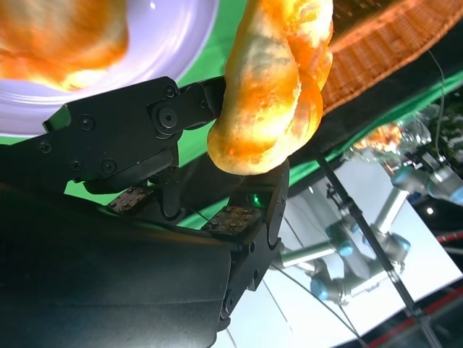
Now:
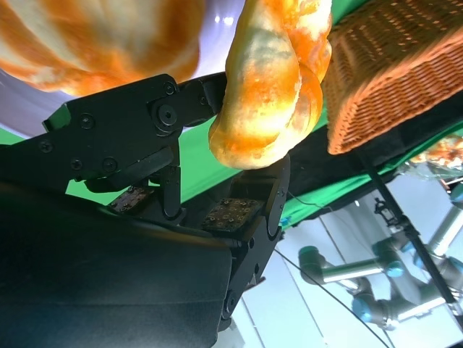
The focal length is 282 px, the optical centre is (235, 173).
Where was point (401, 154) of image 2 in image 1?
[345, 140]
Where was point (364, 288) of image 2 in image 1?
[320, 269]
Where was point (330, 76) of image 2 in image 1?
hidden
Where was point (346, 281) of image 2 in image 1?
[304, 264]
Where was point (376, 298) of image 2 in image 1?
[331, 277]
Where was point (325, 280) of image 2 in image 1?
[285, 264]
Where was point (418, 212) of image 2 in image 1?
[365, 194]
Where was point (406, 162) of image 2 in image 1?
[351, 147]
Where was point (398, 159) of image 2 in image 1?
[342, 145]
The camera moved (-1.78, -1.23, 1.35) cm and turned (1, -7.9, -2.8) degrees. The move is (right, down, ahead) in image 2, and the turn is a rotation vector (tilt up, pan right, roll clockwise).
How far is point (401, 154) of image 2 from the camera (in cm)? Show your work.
Match in image 1: (345, 140)
Lens distortion: small
With the camera's turn undone = (345, 140) rotated by (-1, 7.9, 2.8) degrees = (394, 150)
Parallax in x = 394 − 401 = -7 px, too small to triangulate
Depth ≈ 80.5 cm
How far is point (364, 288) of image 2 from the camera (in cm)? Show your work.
Match in image 1: (320, 269)
Lens distortion: small
With the camera's turn undone = (320, 269) rotated by (-1, 7.9, 2.8) degrees = (360, 285)
Parallax in x = 360 − 364 = -4 px, too small to triangulate
Depth ≈ 137.9 cm
